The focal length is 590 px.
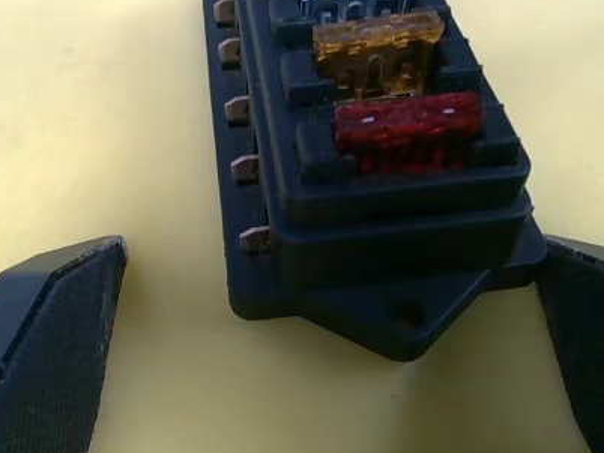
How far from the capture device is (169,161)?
11.9 cm

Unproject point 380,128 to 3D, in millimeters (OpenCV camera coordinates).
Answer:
(10, -13, 79)

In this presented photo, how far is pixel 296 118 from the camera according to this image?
0.089 metres

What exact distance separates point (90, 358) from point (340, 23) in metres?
0.064

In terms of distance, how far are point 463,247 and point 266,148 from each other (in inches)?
1.29

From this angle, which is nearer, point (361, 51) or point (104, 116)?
point (361, 51)

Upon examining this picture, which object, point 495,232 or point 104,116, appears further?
point 104,116

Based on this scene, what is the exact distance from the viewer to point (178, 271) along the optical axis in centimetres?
10.3

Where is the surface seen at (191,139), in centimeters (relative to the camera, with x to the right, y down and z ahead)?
(-2.3, -1.8, 12.3)

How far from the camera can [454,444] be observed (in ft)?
0.288

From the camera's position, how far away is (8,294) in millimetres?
70

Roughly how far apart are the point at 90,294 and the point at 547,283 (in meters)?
0.070

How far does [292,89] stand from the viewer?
0.089 meters

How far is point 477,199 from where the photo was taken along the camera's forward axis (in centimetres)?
8.3

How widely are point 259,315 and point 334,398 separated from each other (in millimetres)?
17

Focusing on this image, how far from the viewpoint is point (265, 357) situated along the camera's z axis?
0.094 meters

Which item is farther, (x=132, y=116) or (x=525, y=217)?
(x=132, y=116)

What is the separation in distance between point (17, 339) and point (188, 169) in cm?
5.9

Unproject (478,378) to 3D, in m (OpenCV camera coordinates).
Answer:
(0.028, 0.024, 0.095)

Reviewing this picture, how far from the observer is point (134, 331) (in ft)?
0.315

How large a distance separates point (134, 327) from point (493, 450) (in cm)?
5.8
